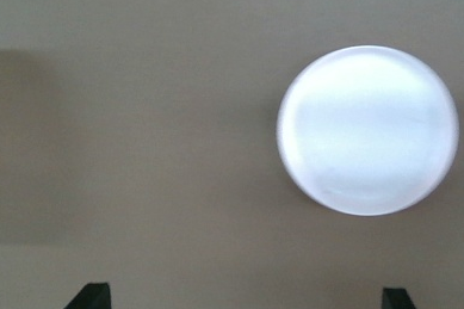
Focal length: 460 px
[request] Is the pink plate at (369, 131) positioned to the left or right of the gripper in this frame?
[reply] right
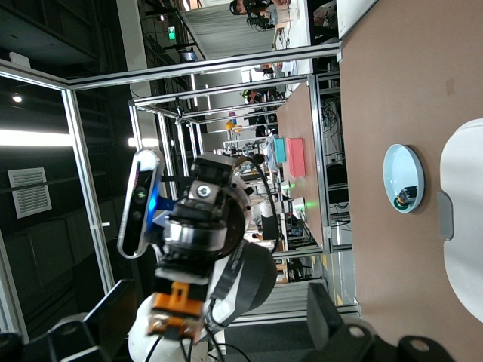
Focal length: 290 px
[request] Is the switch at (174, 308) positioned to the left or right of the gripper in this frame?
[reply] left
